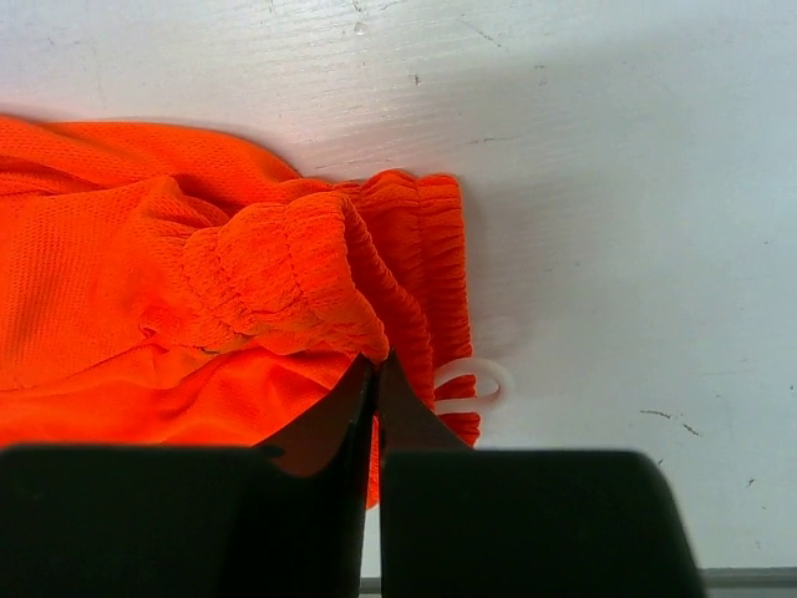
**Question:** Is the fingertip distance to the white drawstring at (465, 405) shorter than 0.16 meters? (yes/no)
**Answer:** Yes.

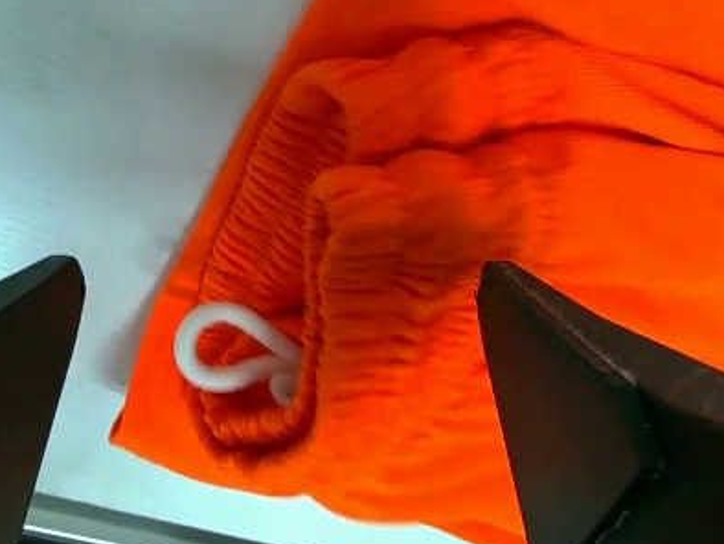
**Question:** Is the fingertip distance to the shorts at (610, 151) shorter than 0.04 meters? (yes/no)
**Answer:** No.

